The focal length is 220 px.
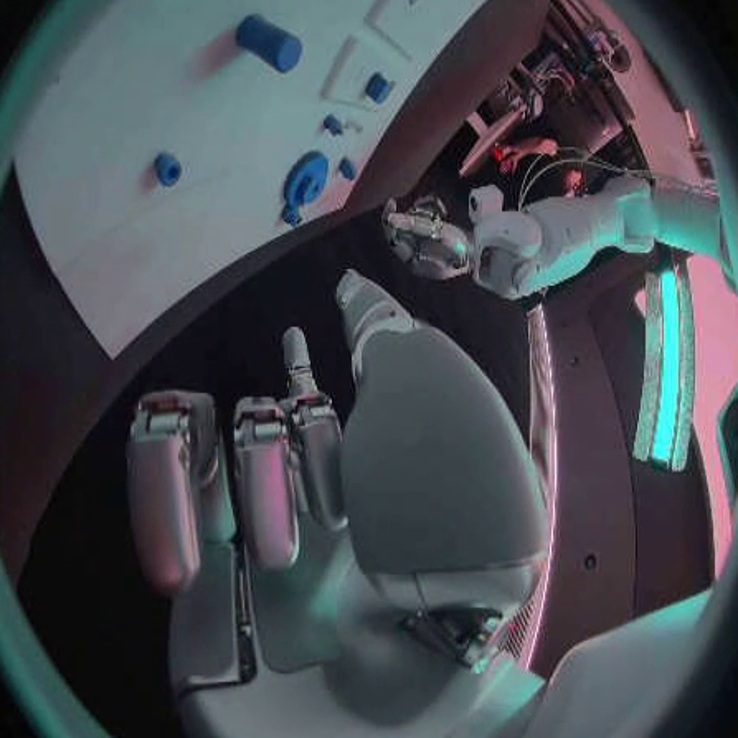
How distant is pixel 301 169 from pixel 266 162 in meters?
0.043

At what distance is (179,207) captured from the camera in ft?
0.364

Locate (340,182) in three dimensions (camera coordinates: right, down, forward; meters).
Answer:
(-0.041, -0.232, 0.299)

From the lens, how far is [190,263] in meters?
0.163

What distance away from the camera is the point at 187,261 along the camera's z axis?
157 mm

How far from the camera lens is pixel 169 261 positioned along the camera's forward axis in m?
0.136

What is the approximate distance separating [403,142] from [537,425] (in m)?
1.819

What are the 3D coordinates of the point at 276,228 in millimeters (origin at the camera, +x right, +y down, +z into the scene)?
(-119, -148, 256)

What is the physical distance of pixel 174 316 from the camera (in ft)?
0.651

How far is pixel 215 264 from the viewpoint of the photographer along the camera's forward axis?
0.200 meters

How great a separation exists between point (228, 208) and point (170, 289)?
84mm

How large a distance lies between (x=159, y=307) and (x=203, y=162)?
12.6cm

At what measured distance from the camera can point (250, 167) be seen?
146mm

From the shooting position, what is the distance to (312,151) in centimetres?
19.5

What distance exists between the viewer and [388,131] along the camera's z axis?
272mm

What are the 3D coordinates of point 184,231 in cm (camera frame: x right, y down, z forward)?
(-15.0, -9.2, 13.1)
